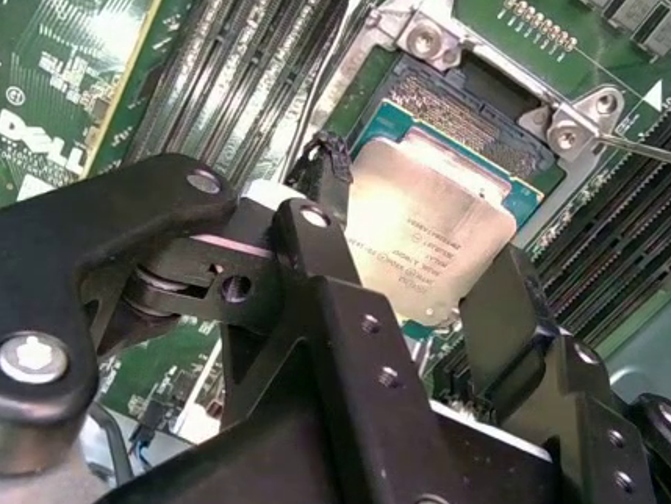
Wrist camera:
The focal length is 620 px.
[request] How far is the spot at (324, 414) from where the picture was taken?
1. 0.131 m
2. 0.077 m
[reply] 2
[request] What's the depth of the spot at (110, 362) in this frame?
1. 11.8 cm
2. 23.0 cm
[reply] 2
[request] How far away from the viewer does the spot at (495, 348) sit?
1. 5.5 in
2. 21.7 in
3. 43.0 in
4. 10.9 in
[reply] 1
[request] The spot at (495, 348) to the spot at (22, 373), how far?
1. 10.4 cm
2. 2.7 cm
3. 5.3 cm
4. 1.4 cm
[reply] 1
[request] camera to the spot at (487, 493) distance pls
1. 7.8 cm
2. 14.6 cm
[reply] 1
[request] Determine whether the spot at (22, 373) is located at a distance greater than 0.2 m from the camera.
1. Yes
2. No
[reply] 2
